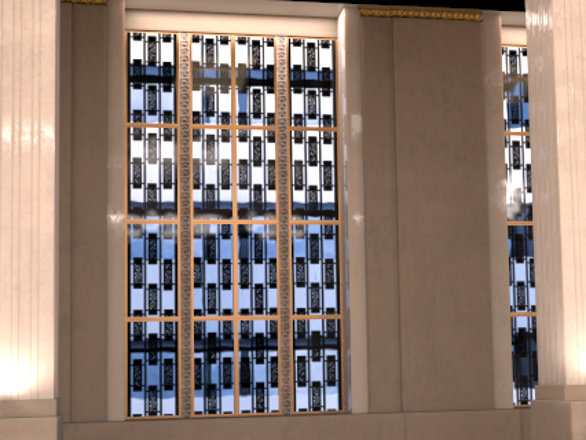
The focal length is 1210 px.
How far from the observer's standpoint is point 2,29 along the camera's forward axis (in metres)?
9.54

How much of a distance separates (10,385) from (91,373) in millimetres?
6747

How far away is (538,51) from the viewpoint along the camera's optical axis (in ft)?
34.6

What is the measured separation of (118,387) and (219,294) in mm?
1908

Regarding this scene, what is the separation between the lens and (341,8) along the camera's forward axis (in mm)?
17169

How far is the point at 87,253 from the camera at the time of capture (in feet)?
52.8

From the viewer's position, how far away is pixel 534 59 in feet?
34.9

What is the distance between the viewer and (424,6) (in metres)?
17.0

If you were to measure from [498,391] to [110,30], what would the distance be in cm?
720

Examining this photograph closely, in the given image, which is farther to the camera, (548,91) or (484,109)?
(484,109)

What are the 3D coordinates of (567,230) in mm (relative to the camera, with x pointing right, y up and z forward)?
(2288, -86, 9951)

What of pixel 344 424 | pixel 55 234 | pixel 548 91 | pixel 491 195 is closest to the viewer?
pixel 55 234

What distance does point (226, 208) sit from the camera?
17.0 m

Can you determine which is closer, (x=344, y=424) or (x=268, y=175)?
(x=344, y=424)

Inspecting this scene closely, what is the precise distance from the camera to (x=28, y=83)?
31.2 feet

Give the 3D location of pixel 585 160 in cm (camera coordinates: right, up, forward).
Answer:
(246, 51, 1006)

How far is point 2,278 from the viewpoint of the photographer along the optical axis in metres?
9.29

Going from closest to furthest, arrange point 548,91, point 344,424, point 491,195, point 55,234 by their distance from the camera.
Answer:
point 55,234
point 548,91
point 344,424
point 491,195

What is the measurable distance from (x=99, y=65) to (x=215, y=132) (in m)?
1.84

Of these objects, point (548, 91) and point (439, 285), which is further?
point (439, 285)

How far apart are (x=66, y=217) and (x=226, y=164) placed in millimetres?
2378

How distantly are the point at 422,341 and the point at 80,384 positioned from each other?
4565mm

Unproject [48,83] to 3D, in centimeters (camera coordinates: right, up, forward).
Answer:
(-186, 104, 953)
